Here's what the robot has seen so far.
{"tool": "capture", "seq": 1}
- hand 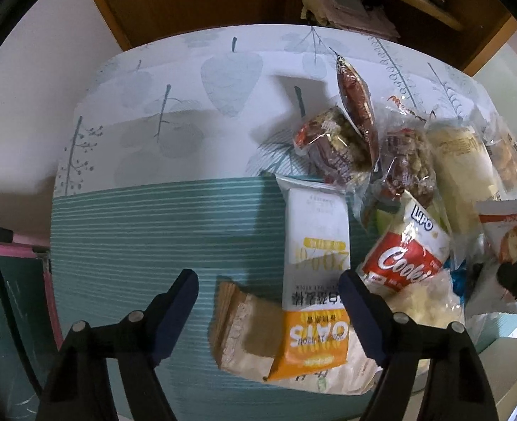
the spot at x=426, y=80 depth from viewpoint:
165 millimeters.
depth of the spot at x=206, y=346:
127 millimeters.
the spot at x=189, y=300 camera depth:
94 millimeters.
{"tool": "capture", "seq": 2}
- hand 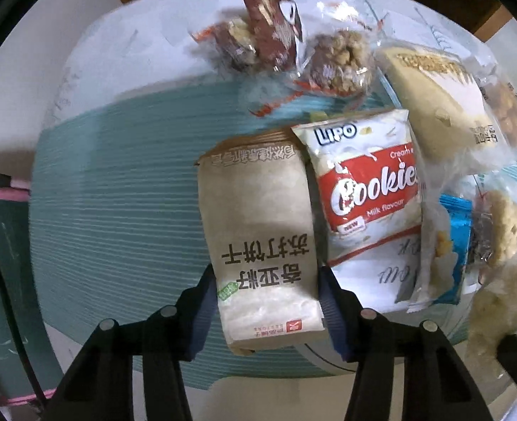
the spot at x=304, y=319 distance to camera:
99 millimeters.
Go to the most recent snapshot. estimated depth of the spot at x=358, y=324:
65 millimeters.
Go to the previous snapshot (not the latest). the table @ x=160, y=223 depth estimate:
144 millimeters.
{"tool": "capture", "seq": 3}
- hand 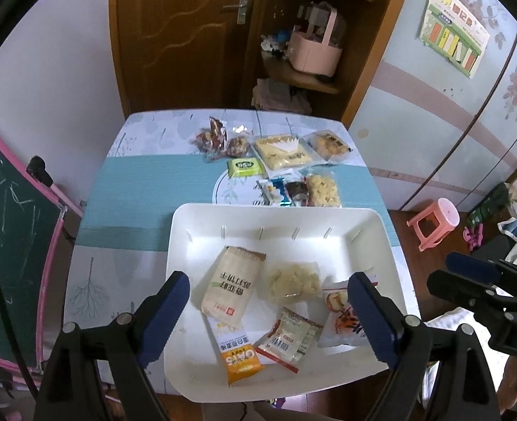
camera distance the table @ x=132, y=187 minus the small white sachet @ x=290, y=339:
123 millimeters.
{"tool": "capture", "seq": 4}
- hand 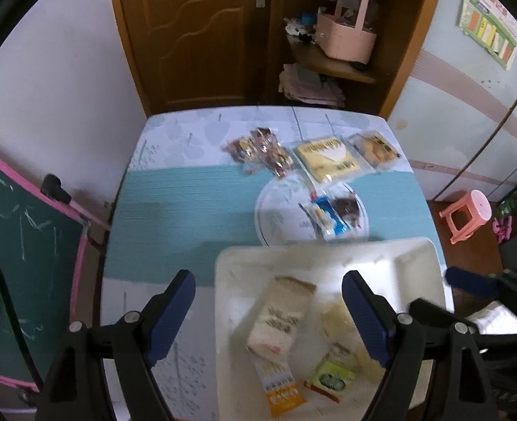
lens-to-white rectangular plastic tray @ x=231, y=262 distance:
267 millimeters.
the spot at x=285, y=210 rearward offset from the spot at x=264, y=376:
147 millimeters.
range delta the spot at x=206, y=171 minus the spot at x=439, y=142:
-312 millimeters.
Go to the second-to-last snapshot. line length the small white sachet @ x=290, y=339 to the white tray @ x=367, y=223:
224 millimeters.
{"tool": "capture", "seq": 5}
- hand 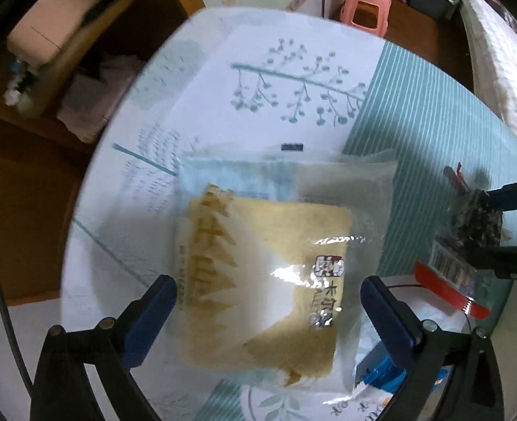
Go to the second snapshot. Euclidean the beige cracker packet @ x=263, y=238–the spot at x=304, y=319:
48 millimeters.
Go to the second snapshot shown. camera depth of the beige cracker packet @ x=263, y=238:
95 millimeters.
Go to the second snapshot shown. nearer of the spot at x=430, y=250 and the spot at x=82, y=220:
The spot at x=430, y=250.
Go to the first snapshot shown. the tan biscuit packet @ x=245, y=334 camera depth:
125 millimeters.
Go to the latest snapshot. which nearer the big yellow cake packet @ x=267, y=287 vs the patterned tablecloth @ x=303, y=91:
The big yellow cake packet.
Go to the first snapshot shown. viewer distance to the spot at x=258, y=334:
124 millimeters.
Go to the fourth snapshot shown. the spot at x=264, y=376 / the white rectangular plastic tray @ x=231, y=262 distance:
161 millimeters.
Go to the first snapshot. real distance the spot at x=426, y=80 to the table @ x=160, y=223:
312 millimeters.
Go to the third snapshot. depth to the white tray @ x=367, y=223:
339 millimeters.
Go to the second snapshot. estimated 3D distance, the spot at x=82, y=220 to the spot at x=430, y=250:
243 millimeters.
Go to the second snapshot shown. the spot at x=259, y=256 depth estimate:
96 millimeters.
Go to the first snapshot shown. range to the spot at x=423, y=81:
164 millimeters.
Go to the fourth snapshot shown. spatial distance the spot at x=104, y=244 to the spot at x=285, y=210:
904 millimeters.
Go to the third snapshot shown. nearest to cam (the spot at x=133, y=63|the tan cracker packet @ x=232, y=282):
The tan cracker packet @ x=232, y=282.
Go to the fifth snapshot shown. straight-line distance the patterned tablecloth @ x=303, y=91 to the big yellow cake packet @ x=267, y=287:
129 millimeters.
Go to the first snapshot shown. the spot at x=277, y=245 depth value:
138 millimeters.
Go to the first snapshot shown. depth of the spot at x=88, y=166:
159 millimeters.
